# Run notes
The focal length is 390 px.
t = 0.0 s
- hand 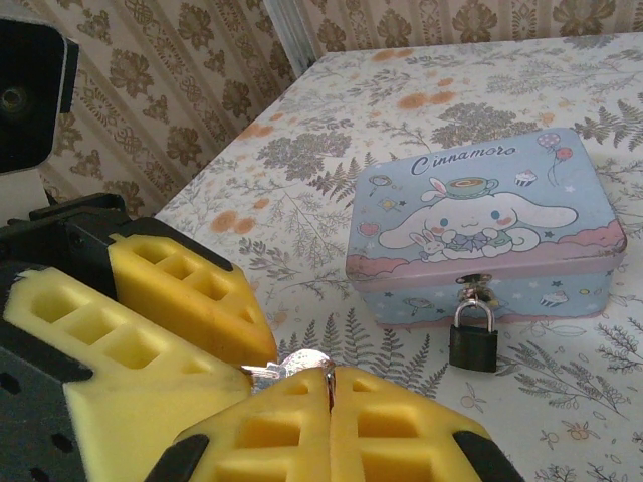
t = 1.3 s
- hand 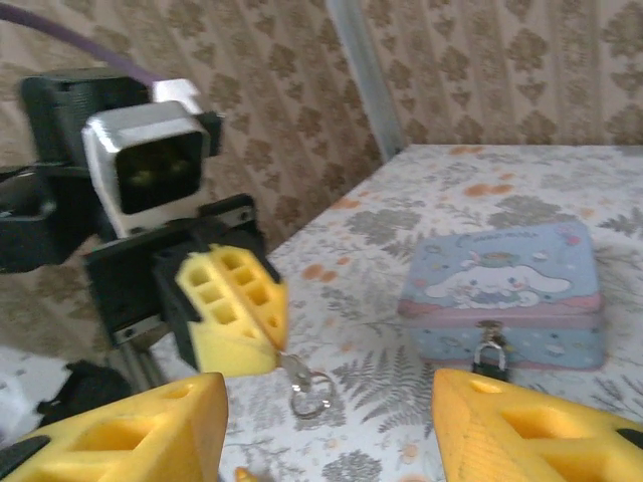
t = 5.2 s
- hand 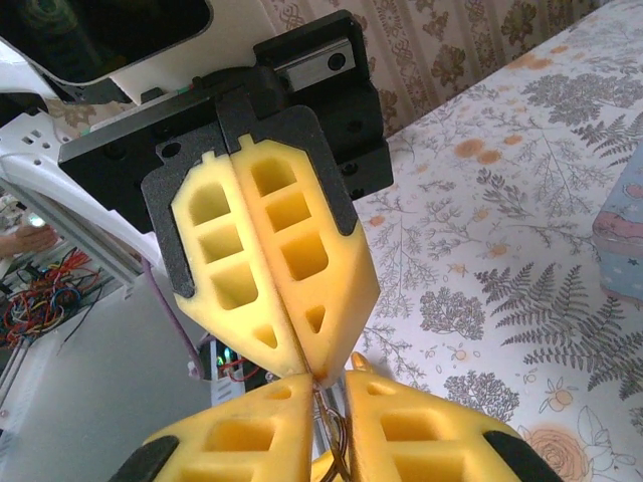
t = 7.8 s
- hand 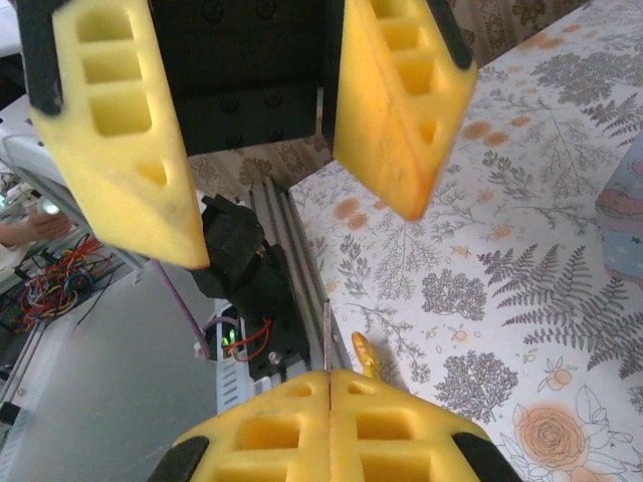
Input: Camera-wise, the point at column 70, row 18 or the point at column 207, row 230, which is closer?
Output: The point at column 70, row 18 sits closer.
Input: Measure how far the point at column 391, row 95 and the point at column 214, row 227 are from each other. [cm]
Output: 32.8 centimetres or so.
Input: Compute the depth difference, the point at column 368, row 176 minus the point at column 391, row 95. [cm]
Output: Roughly 2.4 centimetres farther from the camera.
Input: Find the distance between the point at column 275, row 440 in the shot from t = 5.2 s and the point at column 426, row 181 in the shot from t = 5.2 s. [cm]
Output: Looks like 50.1 centimetres.
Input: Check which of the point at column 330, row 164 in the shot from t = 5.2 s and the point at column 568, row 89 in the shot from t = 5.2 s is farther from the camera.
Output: The point at column 568, row 89 in the shot from t = 5.2 s, by depth.
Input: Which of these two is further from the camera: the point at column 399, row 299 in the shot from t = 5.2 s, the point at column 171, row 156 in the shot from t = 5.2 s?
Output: The point at column 399, row 299 in the shot from t = 5.2 s is the farther one.
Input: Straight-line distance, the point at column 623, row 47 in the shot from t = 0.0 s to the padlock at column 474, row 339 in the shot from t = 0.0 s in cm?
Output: It comes to 42.9 centimetres.
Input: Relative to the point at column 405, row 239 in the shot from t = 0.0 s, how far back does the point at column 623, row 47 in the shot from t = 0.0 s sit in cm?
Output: Around 17.0 centimetres, I think.
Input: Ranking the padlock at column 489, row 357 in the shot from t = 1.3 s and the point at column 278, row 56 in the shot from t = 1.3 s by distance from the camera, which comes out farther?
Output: The farther one is the point at column 278, row 56 in the shot from t = 1.3 s.
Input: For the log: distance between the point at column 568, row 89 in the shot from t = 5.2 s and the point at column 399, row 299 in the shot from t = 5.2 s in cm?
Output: They're about 37.9 centimetres apart.
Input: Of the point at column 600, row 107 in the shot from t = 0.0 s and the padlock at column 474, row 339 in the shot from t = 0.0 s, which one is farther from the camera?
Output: The point at column 600, row 107 in the shot from t = 0.0 s is deeper.
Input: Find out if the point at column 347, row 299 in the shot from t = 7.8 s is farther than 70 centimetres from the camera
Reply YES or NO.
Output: NO
